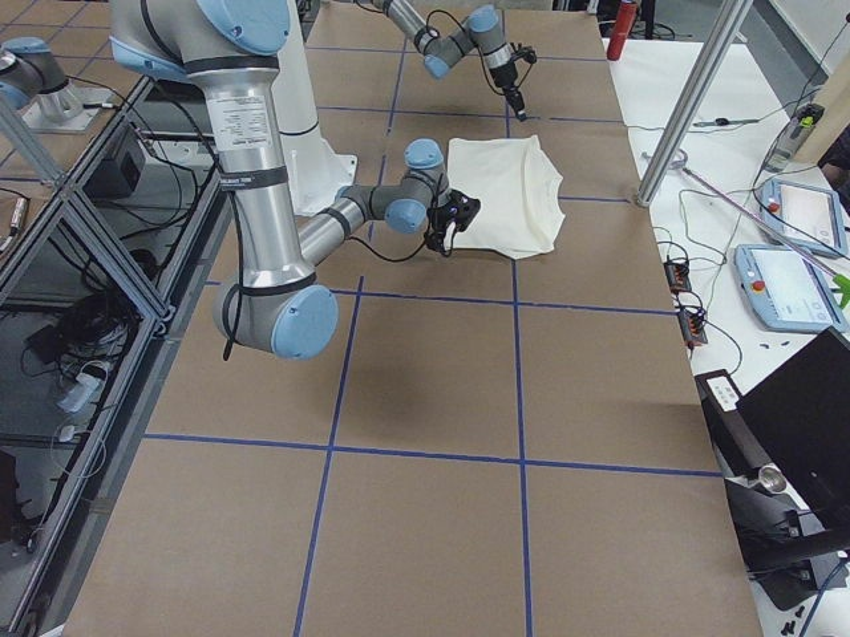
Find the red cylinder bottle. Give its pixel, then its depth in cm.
(624, 21), 198.9 cm
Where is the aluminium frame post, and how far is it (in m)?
(728, 23), 1.013 m
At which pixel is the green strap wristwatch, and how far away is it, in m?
(717, 121), 1.865 m
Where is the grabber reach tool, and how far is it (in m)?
(680, 162), 1.691 m
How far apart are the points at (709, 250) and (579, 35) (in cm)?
114.0
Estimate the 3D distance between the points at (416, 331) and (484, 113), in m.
0.933
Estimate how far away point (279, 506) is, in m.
0.958
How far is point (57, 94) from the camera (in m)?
1.662
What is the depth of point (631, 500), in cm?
96.5
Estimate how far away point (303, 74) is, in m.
1.168
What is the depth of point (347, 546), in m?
0.916
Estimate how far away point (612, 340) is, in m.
1.178
